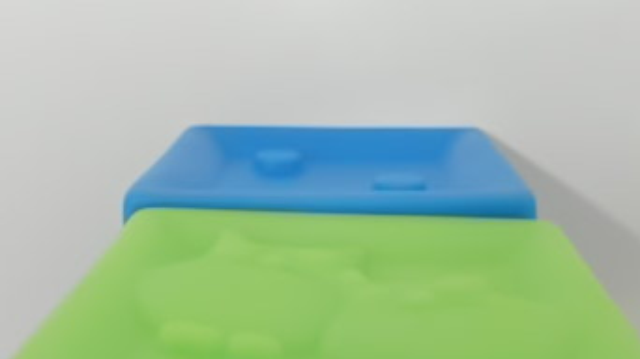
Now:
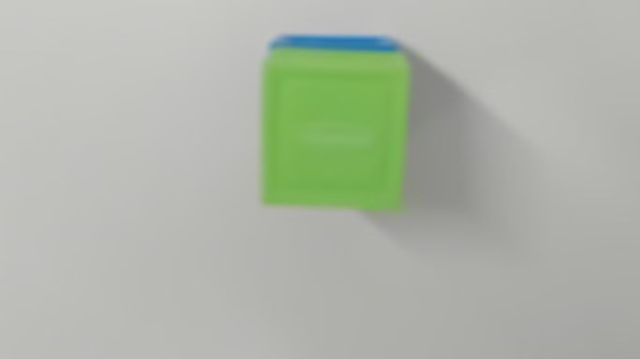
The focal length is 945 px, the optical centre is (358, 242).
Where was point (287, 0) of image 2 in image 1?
[211, 35]
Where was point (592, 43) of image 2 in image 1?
out of view
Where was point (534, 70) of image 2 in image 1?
out of view
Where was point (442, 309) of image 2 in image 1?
out of view
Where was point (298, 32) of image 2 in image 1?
[243, 118]
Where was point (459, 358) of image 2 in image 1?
out of view
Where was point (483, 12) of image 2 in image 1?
out of view
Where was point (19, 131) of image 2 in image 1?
out of view
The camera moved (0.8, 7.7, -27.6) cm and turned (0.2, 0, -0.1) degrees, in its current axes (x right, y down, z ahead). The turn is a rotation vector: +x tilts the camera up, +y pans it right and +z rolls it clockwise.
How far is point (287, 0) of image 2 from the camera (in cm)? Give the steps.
Match in image 1: (211, 35)
Lens distortion: small
Without the rotation = (211, 35) rotated by (-0.2, 0, 0.1) degrees = (211, 38)
Shift in x = 211 - 287 = -76 px
Pixels from centre = 211 - 358 = -147 px
Depth = (focal length · move right - pixels from centre · move ahead) / shift = (945 · 0.8 - (-147) · (-27.6)) / (-76) = (756 - 4057.2) / (-76) = -3301.2 / (-76) = 43.4 cm
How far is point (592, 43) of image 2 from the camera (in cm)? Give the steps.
Match in image 1: out of view, so can't triangulate
Depth ≈ 44.7 cm
